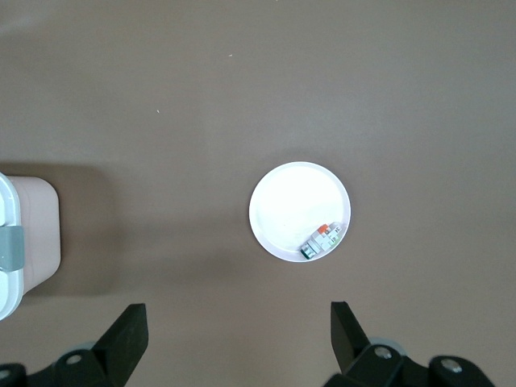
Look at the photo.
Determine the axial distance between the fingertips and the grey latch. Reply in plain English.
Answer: 27.4 cm ahead.
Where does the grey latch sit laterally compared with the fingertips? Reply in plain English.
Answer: Looks like 33.7 cm left.
